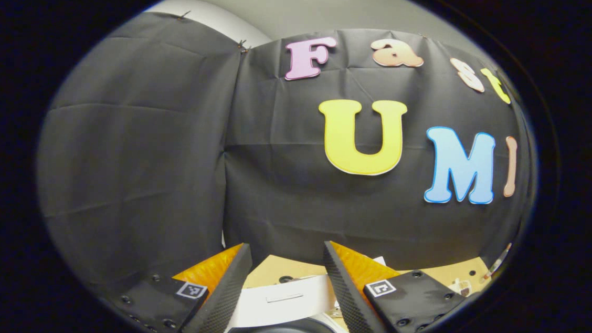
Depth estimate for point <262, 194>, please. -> About 74.5 centimeters.
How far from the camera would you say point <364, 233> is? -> About 58.5 centimeters.
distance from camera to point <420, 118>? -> About 49.2 centimeters.
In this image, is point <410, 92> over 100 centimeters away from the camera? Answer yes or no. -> No.
